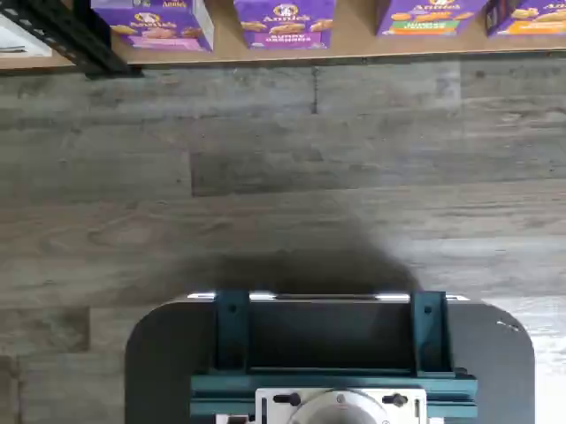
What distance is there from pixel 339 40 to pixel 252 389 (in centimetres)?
60.5

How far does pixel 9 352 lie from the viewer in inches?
39.47

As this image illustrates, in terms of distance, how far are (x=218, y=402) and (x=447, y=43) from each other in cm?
70.0

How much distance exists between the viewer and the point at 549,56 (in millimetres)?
989

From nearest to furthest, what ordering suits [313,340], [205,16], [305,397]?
[305,397] → [313,340] → [205,16]

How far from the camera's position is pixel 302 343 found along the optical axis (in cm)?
65.8

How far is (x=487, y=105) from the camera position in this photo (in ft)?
3.24

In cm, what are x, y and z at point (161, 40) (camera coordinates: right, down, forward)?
(-20.5, -28.8, 85.2)

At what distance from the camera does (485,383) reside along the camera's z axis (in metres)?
0.66

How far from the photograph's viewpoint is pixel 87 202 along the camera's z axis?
3.287 feet

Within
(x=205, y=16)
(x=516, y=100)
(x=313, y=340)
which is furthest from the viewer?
(x=516, y=100)

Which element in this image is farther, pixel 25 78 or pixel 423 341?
pixel 25 78

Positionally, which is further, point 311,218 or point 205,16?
point 311,218

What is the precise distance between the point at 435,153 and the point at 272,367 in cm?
54.7

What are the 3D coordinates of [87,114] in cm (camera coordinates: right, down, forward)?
(-38.1, -20.1, 100.4)

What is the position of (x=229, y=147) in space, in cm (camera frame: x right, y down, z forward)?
(-11.4, -13.8, 99.4)

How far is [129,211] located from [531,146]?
75.3 cm

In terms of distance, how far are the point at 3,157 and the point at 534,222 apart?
3.256 feet

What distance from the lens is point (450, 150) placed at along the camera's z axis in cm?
98.5

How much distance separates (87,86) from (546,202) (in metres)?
0.88

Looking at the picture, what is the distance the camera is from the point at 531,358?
0.66 meters

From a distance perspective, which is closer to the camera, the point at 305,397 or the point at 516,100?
the point at 305,397

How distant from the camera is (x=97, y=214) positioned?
3.285 feet
